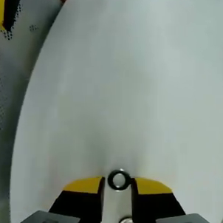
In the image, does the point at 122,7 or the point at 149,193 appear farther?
the point at 122,7

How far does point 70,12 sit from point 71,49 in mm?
66

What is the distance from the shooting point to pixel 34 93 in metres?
0.145

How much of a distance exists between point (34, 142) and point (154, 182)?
0.110 meters

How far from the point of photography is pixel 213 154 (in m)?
0.127

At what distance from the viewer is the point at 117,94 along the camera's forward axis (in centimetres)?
14.3

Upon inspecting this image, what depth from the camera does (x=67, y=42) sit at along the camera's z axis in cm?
16.0

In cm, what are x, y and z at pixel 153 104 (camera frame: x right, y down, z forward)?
(3.8, -0.6, 14.0)

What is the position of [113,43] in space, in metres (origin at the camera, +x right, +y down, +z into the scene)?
(0.002, -0.072, 0.158)

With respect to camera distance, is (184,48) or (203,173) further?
(184,48)

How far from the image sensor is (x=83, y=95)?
0.471 feet

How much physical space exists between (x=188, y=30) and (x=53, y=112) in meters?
0.186

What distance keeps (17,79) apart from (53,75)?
0.047m

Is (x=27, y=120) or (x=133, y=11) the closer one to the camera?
(x=27, y=120)

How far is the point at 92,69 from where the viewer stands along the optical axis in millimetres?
150

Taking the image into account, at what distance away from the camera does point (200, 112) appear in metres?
0.138

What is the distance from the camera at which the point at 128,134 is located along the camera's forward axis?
0.439 feet
